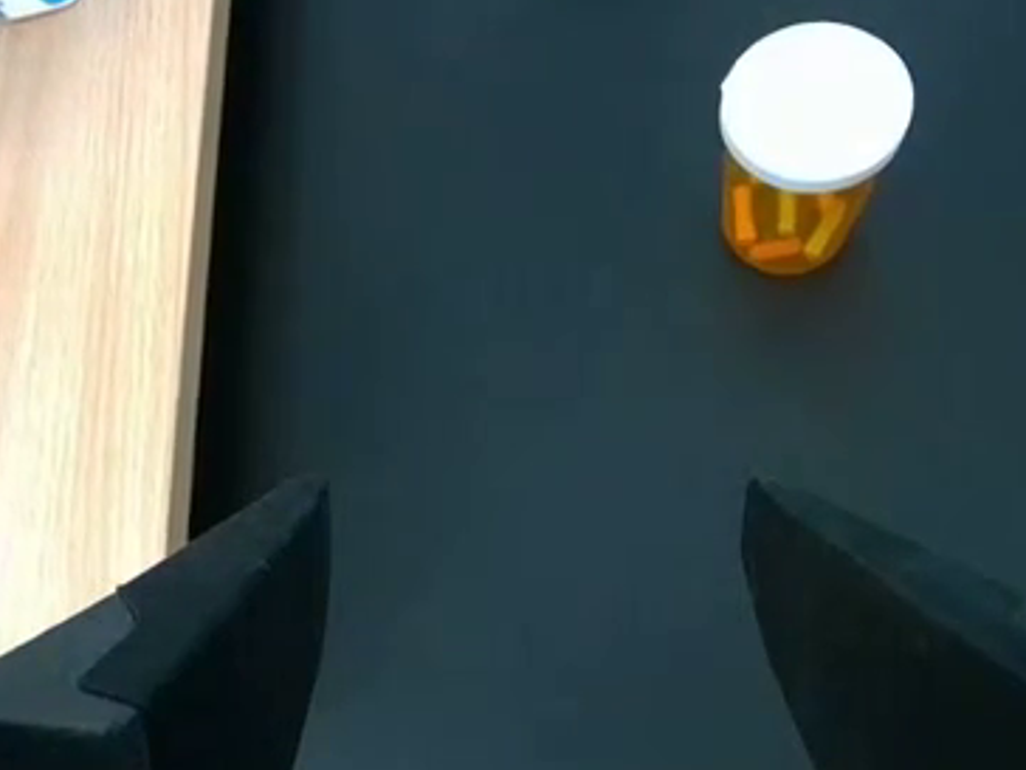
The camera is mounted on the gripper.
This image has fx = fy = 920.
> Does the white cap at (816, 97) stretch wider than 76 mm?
no
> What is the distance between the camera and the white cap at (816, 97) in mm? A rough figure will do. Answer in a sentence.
Measured from the camera, the white cap at (816, 97) is 224 mm away.
